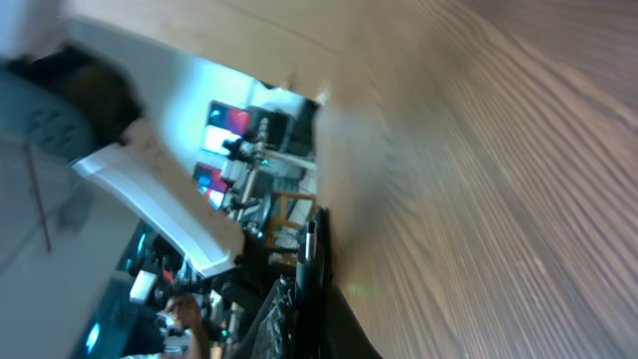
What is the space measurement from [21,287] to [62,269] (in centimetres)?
39.5

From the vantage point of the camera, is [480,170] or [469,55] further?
[469,55]

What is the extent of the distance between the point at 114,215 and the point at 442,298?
4.955m

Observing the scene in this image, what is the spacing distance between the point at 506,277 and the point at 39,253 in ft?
14.581

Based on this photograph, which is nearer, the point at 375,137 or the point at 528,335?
the point at 528,335

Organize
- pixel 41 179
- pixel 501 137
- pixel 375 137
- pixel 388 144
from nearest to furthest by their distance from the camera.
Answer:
pixel 501 137 → pixel 388 144 → pixel 375 137 → pixel 41 179

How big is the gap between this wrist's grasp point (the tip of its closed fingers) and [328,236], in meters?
0.427

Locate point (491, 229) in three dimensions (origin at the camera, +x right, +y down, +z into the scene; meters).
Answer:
(0.122, 0.036, 0.223)

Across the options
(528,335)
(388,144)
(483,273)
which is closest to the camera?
(528,335)

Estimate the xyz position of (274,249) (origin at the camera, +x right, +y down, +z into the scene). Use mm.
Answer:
(-57, 99, 447)

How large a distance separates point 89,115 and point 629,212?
362 millimetres

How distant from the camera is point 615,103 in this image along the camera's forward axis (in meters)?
0.171

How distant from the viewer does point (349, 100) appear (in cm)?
63.4

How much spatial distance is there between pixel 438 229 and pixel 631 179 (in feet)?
0.450

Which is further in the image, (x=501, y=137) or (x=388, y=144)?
(x=388, y=144)

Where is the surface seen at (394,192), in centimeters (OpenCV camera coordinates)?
(8.8, 1.7, 36.3)

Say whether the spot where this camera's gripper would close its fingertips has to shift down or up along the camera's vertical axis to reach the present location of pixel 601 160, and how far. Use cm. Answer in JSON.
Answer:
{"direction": "up", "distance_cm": 4.4}

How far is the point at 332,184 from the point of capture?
57.3 centimetres

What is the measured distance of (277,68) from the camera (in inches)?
33.56

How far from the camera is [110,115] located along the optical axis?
28.0 cm

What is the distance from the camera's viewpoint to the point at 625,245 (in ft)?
0.491

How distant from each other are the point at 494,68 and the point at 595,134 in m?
0.114

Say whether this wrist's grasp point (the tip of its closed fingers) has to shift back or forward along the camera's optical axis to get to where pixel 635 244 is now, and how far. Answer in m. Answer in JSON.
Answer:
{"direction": "forward", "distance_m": 0.052}

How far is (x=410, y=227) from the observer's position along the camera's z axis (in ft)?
1.032

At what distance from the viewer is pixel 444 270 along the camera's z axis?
0.254m

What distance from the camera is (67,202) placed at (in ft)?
12.403

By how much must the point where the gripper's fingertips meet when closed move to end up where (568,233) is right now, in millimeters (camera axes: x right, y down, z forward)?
(138, -4, 80)
